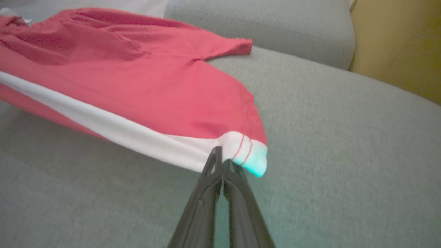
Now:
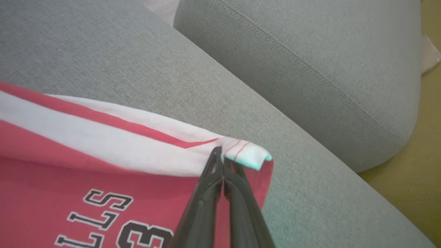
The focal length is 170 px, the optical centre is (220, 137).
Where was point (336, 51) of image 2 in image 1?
[273, 8]
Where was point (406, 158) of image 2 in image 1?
[359, 56]
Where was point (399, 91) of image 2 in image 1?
[329, 15]
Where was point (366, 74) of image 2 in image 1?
[299, 13]
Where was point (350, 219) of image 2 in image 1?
[307, 70]
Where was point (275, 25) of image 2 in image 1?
[228, 9]
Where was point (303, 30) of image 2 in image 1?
[247, 5]
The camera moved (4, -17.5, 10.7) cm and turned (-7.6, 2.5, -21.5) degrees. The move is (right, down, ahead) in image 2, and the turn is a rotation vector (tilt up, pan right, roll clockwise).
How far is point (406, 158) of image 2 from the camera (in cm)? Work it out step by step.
In image 1: (359, 56)
Lens distortion: too large to triangulate
Estimated depth ~ 33.9 cm
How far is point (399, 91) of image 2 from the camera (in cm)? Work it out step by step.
In image 1: (329, 15)
Lens distortion: too large to triangulate
Estimated depth ~ 32.7 cm
